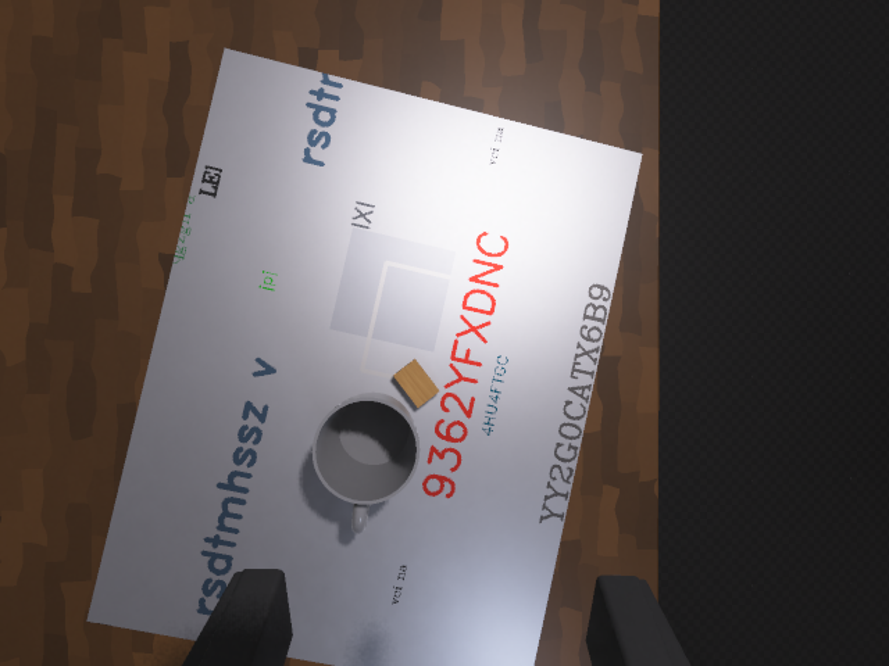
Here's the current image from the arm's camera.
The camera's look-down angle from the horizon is 86 deg.
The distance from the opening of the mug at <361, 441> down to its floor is 8.3 centimetres.
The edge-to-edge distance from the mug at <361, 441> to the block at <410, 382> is 0.8 centimetres.
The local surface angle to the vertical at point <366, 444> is 90 deg.
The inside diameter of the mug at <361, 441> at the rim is 6.7 centimetres.
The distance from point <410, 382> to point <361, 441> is 6.4 centimetres.
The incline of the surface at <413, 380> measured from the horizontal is 0 deg.
